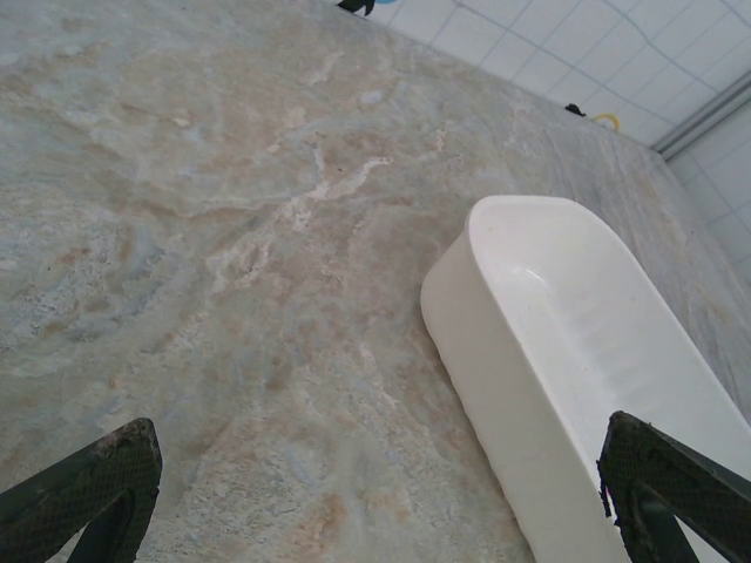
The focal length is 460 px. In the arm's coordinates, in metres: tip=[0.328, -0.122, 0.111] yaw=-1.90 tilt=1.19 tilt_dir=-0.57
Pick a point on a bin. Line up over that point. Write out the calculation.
Bin: pixel (565, 352)
Going straight down, the gripper lands at: (231, 522)
Offset right in the picture ≈ 0.215 m
Offset up in the picture ≈ 0.126 m
Picture right, in the arm's axes = (cos(yaw), sin(yaw)) = (cos(-1.90), sin(-1.90)) = (-0.323, -0.946)
Picture up, in the arm's axes = (-sin(yaw), cos(yaw)) = (0.946, -0.323)
Move = offset right · picture right + offset up · picture up = 0.215 · (-0.323, -0.946) + 0.126 · (0.946, -0.323) = (0.050, -0.244) m
New position = tip + move = (0.328, -0.122) + (0.050, -0.244) = (0.378, -0.366) m
Length of the move = √(0.050² + (-0.244)²) = 0.249 m
Lined up already (within 0.02 m)? 0.249 ≥ 0.02, so no
